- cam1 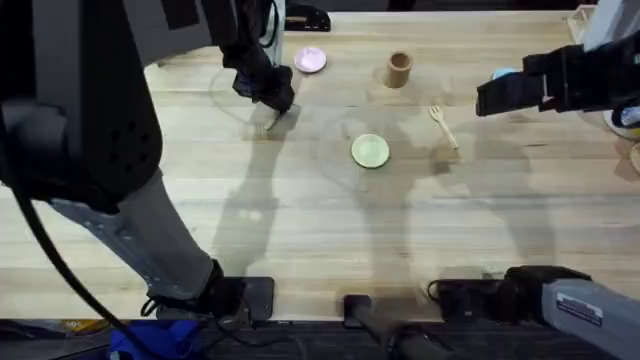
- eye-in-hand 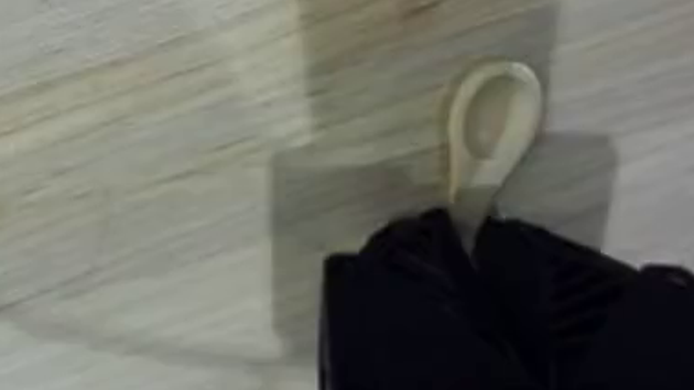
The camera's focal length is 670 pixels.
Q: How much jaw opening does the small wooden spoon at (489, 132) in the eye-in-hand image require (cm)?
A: 2.7 cm, roughly.
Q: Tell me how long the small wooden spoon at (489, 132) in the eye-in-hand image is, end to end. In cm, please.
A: Around 4.3 cm, longest side.
